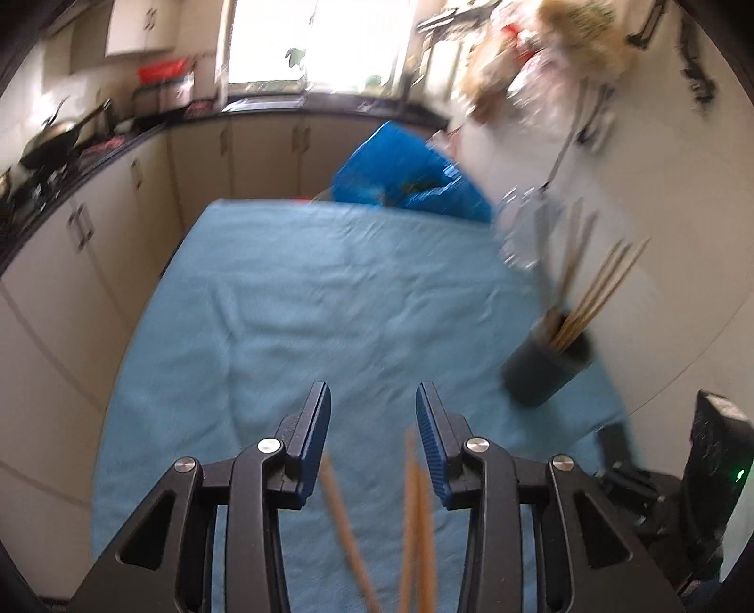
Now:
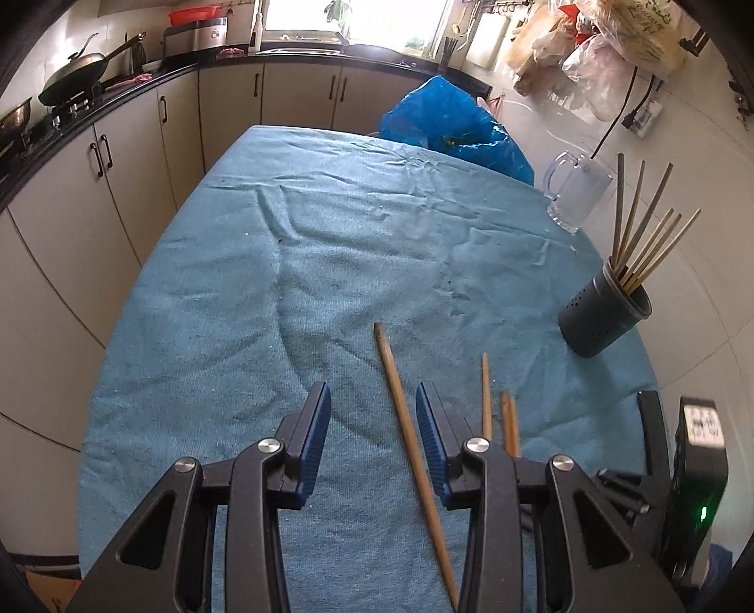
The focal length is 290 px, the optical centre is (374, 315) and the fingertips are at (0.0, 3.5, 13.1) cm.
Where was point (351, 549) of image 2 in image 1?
[295, 586]
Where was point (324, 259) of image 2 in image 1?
[265, 351]
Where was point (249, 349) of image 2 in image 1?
[209, 435]
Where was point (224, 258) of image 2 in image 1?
[185, 355]
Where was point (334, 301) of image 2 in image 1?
[273, 390]
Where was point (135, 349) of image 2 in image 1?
[123, 436]
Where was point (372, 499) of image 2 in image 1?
[308, 550]
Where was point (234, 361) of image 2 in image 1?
[199, 445]
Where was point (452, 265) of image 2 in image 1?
[385, 340]
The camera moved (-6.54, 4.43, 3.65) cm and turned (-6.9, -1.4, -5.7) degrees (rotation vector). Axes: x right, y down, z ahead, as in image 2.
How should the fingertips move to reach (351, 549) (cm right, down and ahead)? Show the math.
In image 1: (295, 586)
Lens distortion: too large to triangulate
Depth by eye: about 13.8 cm
Right of the camera: about -1.4 cm
Down from the camera: about 14.6 cm
Offset = (right, down, depth) - fingertips = (-1.4, 14.6, 13.8) - (0.0, 3.5, 13.1) = (-1.4, 11.1, 0.7) cm
Would closing now pinch that exact spot? no
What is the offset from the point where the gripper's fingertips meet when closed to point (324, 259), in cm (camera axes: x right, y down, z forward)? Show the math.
In image 1: (265, 351)
Lens distortion: too large to triangulate
Depth by eye: about 26.8 cm
Right of the camera = (x - centre x) * depth / focal length = (324 - 374) * 26.8 / 290 = -4.6 cm
Down from the camera = (y - centre y) * depth / focal length = (259 - 315) * 26.8 / 290 = -5.2 cm
Offset = (right, down, depth) - fingertips = (-4.6, -5.2, 26.8) - (0.0, 3.5, 13.1) = (-4.6, -8.7, 13.7) cm
Would closing now pinch that exact spot? no
